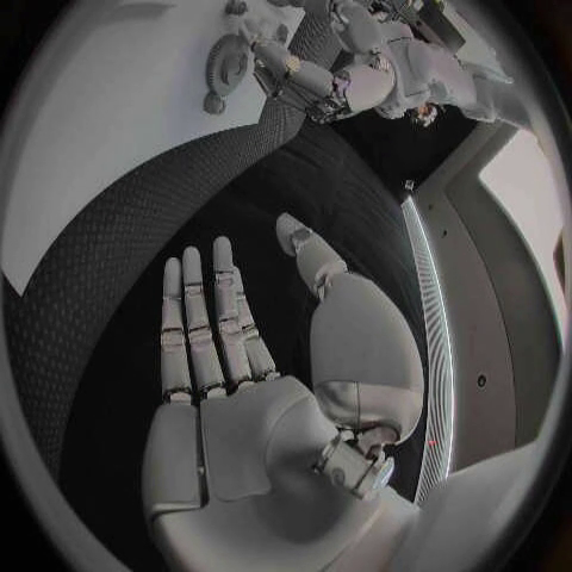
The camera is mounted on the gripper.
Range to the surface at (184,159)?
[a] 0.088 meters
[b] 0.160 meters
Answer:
b
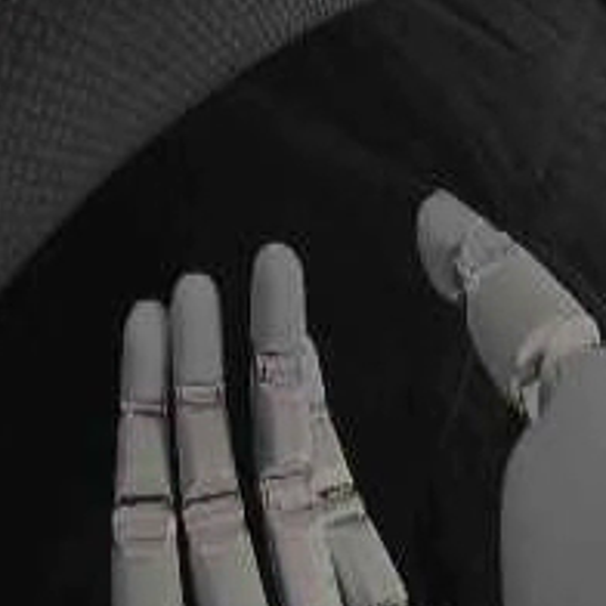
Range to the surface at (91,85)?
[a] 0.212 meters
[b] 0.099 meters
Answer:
a
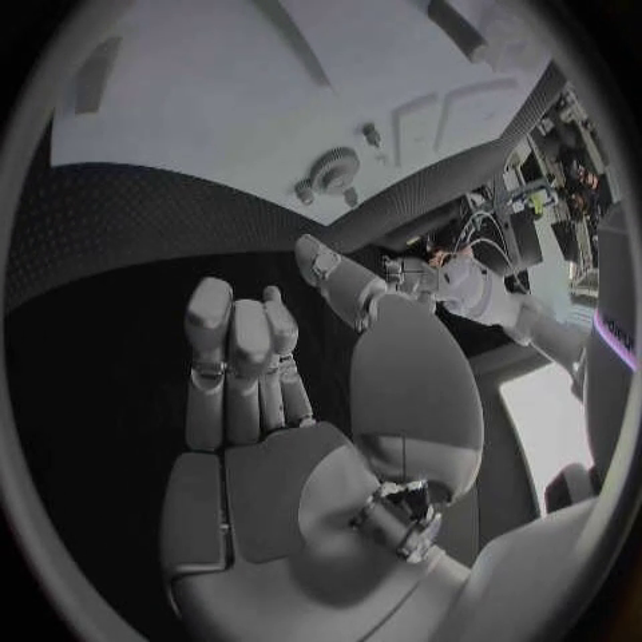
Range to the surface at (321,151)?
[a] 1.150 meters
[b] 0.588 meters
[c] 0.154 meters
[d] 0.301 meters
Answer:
c
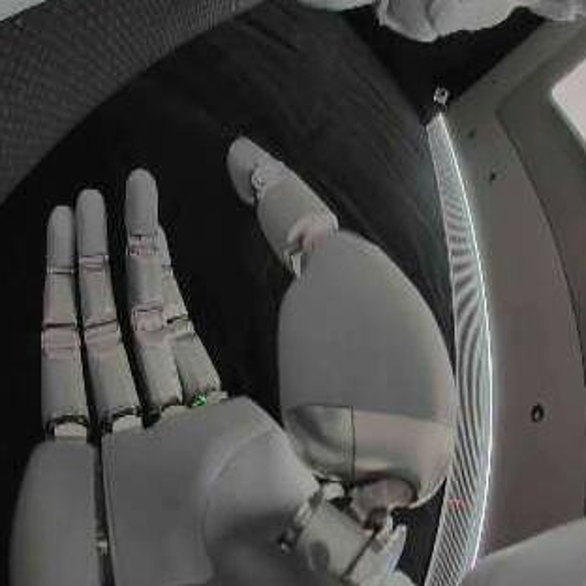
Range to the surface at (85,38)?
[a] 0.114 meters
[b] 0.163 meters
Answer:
a
